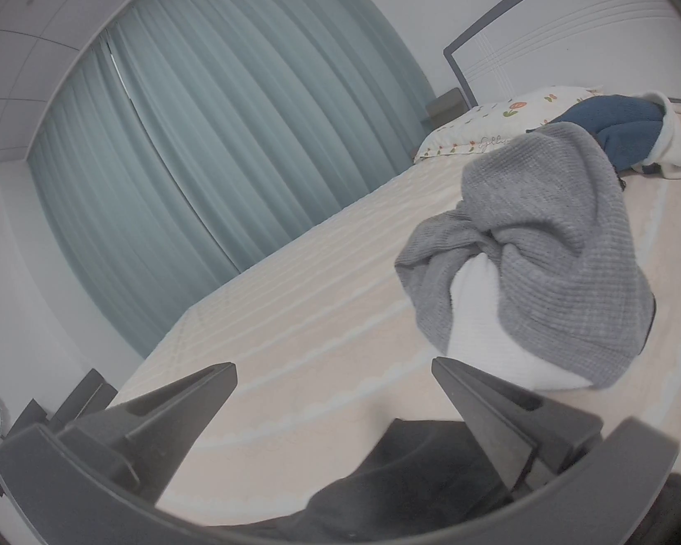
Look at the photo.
> Give me the depth of the spot at (224,93).
a: 496mm
b: 1694mm
c: 916mm
c
> Can you tell how far the spot at (181,153) is from the camera?
a: 1025mm
b: 636mm
a
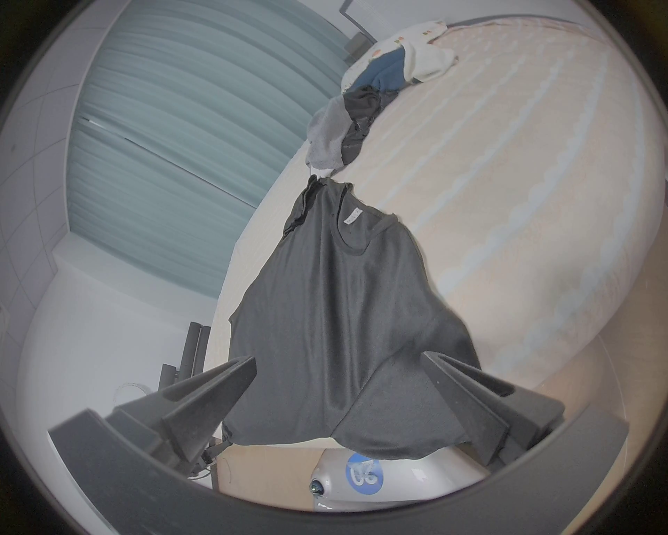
> Give me the depth of the spot at (470,122).
a: 42mm
b: 165mm
c: 83mm
d: 21mm
b
> Can you tell how far the spot at (196,359) is from the camera?
a: 2790mm
b: 1727mm
b
